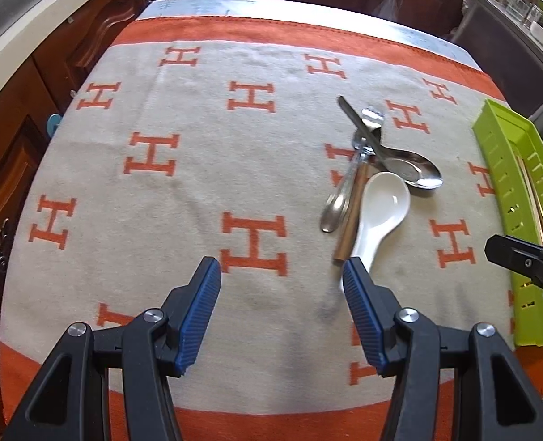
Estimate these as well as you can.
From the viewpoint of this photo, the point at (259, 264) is nineteen centimetres away.
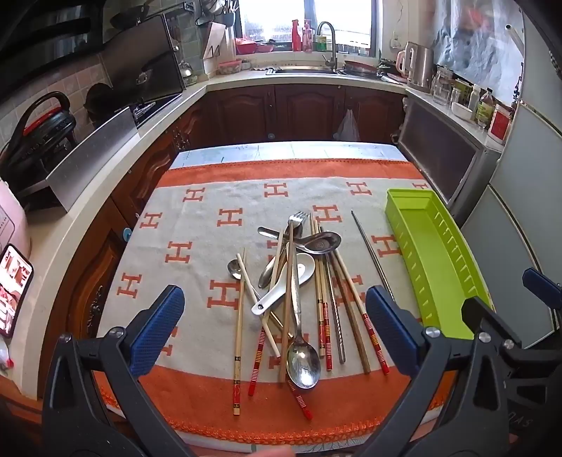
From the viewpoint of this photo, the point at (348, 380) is nineteen centimetres away.
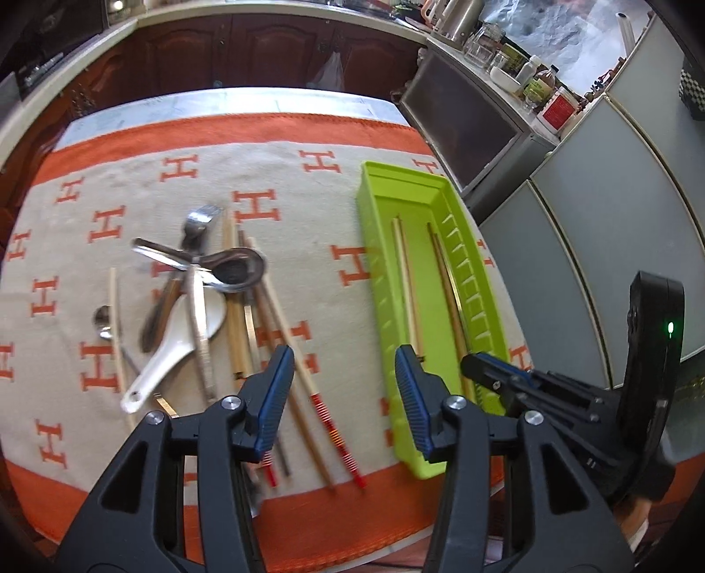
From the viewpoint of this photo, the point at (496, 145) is sixty-one centimetres away.
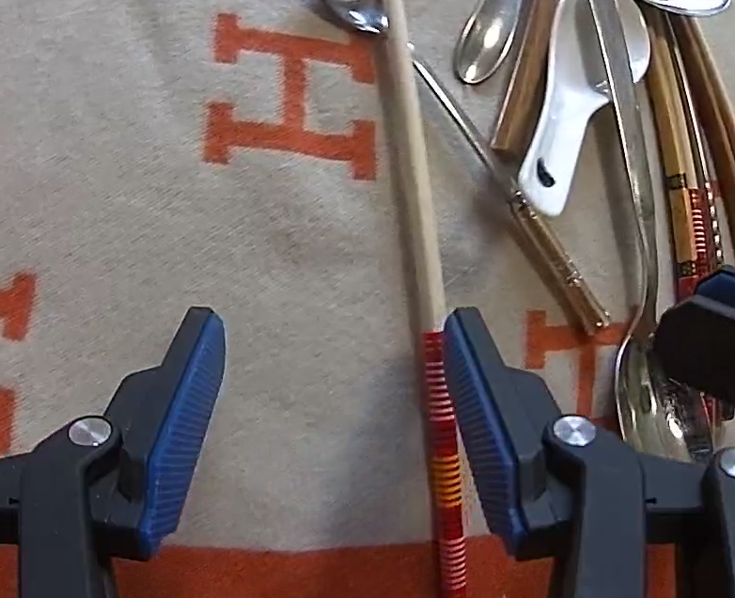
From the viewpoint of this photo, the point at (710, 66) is twenty centimetres away.
